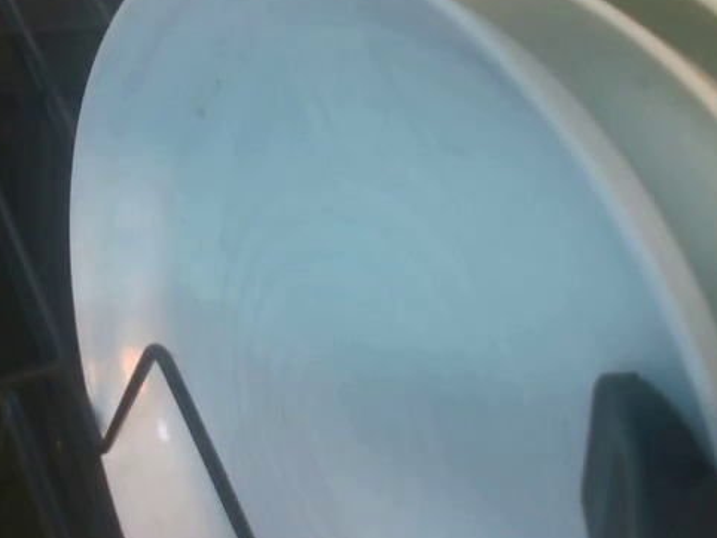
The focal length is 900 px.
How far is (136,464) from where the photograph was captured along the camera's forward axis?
250 mm

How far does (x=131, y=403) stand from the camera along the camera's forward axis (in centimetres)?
25.0

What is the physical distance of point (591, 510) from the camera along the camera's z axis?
0.380 ft

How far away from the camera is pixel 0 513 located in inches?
9.72

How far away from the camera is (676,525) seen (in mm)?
79

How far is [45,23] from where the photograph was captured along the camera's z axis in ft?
1.097
